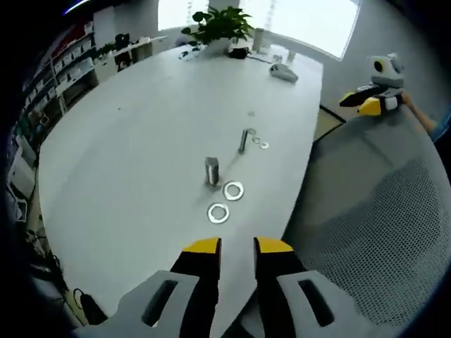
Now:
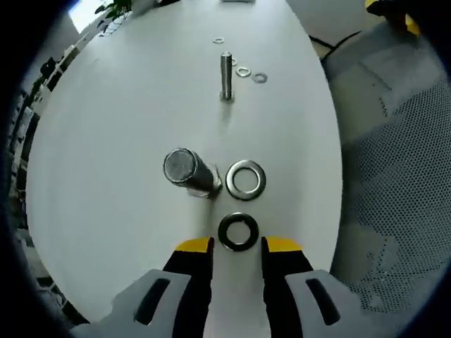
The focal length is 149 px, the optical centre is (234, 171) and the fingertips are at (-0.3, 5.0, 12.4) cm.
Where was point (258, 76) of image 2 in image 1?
[263, 145]
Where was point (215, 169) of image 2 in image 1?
[220, 179]
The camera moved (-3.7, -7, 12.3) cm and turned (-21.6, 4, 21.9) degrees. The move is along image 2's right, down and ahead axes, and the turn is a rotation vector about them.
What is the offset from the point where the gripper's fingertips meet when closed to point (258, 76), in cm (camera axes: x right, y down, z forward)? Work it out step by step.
Match in image 1: (263, 145)
Lens distortion: too large to triangulate
Depth ≈ 16.7 cm
Right of the camera ≈ 3.3 cm
Down from the camera ≈ -12.7 cm
Offset = (right, down, depth) - fingertips = (3.3, -12.7, 16.7) - (-0.3, 5.0, 12.4) = (3.6, -17.7, 4.3) cm
Between the fingers? no
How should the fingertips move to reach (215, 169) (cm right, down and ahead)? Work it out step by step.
Match in image 1: (220, 179)
Lens distortion: small
Without the rotation = (220, 179) rotated by (21.6, -4, -21.9) degrees = (202, 129)
Shift in y = 129 - 169 = -40 px
Pixels from centre = 129 - 171 = -42 px
Depth = (focal length · move down - pixels from centre · move ahead) / shift = (149 · (-7) - (-42) · 12.3) / (-40) = (-1043 - (-516.6)) / (-40) = -526.4 / (-40) = 13.2 cm
Right of the camera = (x - centre x) · depth / focal length = (215 - 234) · 13.2 / 149 = -1.7 cm
Down from the camera = (y - centre y) · depth / focal length = (169 - 171) · 13.2 / 149 = -0.2 cm
Offset = (right, down, depth) - fingertips = (-1.7, -0.2, 13.2) - (-0.3, 5.0, 12.4) = (-1.4, -5.2, 0.8) cm
Between the fingers? no
